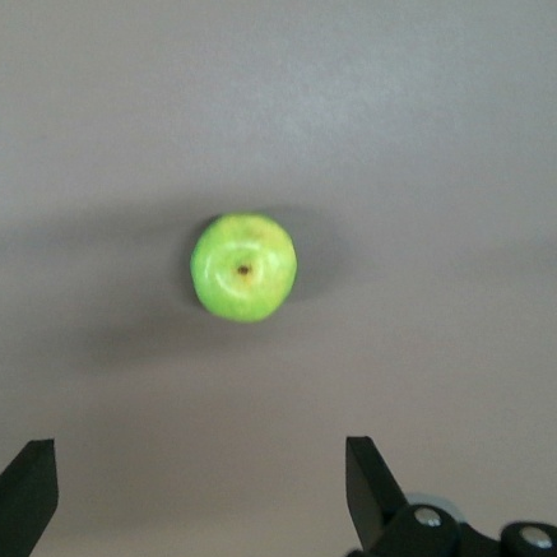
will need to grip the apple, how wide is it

roughly 7.4 cm

